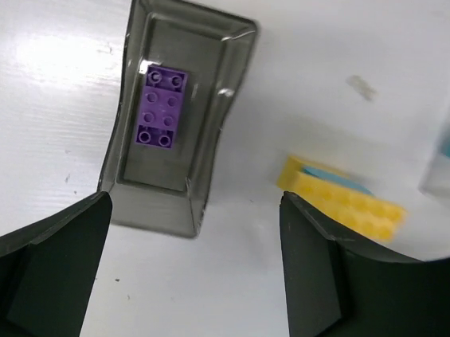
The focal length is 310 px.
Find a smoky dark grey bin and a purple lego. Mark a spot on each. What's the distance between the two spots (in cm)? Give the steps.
Smoky dark grey bin: at (212, 143), depth ≈ 26.0 cm
Purple lego: at (161, 107), depth ≈ 24.4 cm
Gap across the image ≈ 4.9 cm
Depth gap = 26.0 - 24.4 = 1.6 cm
Distance = sqrt(gap across the image^2 + depth gap^2) = sqrt(4.9^2 + 1.6^2) = 5.2 cm
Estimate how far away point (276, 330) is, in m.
0.360
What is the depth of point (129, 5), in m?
0.243
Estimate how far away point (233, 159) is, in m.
0.289
